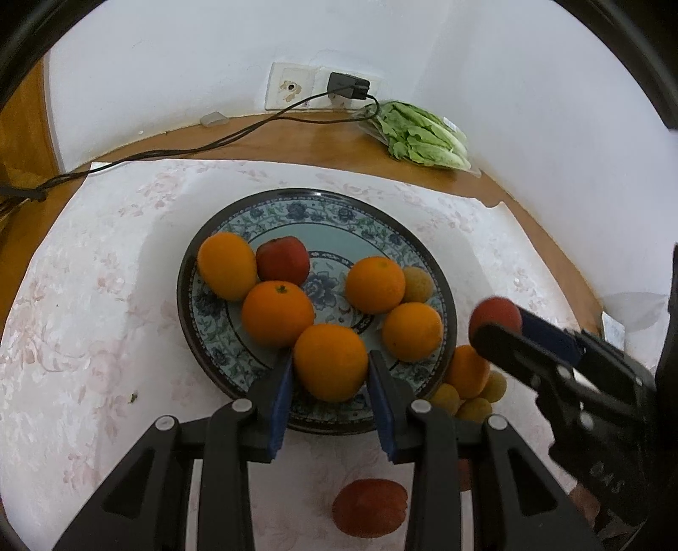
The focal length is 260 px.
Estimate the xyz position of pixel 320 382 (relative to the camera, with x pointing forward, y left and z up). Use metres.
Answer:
(0.102, 0.004, -0.037)

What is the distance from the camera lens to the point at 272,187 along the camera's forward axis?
0.229 m

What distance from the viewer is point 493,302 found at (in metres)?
0.116

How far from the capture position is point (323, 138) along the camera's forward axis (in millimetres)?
329

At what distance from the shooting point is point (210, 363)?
0.107 metres

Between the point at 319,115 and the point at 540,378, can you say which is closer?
the point at 540,378

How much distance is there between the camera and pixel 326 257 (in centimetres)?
18.1

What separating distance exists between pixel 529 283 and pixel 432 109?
0.514m

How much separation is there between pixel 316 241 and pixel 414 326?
0.096 meters

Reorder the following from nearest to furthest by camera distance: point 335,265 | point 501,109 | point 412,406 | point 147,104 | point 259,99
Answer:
point 412,406, point 335,265, point 147,104, point 259,99, point 501,109

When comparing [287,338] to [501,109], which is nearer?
[287,338]

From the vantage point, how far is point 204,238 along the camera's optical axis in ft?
0.475

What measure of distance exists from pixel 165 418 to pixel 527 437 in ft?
0.784

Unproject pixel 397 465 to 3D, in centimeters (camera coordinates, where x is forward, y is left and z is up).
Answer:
(11.5, -3.7, -9.6)

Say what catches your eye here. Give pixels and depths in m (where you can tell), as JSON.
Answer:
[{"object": "orange", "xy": [331, 360], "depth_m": 0.102}, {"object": "red apple", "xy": [282, 260], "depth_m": 0.136}, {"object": "white floral cloth", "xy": [84, 297]}, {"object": "small yellow fruit", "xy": [417, 283], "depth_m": 0.156}, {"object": "blue patterned plate", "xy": [322, 208], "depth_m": 0.202}]

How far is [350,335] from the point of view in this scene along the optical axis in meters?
0.110

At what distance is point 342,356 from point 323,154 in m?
0.277

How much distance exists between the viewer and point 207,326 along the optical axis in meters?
0.122
